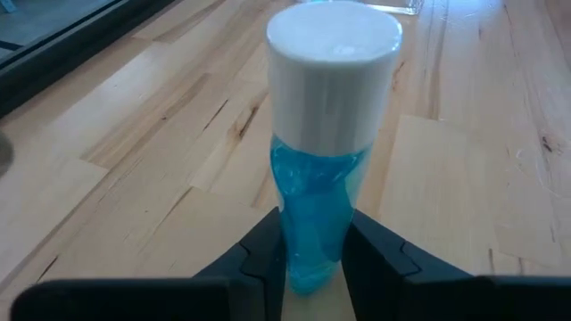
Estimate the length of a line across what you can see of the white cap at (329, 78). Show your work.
Physical span ≈ 1.9 cm
Opposite edges: (269, 78), (390, 78)
Span in the image = 390 − 269 = 121 px
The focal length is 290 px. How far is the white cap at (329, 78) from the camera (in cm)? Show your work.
Distance = focal length × physical span / span in the image = 290 × 1.9 / 121 = 4.6 cm
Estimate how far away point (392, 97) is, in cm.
17.5
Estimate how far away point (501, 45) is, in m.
0.207
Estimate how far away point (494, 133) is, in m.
0.153
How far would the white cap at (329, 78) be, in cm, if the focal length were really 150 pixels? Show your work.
Distance = focal length × physical span / span in the image = 150 × 1.9 / 121 = 2.4 cm
